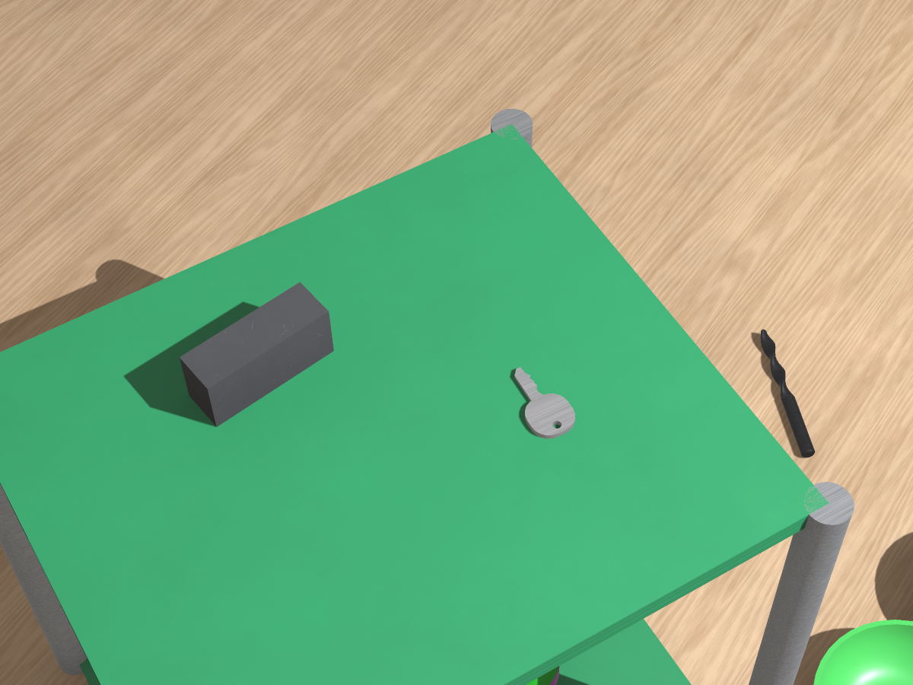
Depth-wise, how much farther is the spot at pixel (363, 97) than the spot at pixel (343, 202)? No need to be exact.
46cm
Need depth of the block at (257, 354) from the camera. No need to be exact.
74cm
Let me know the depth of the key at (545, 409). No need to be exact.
76cm
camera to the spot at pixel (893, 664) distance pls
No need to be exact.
100cm
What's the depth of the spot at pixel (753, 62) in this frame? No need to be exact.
131cm
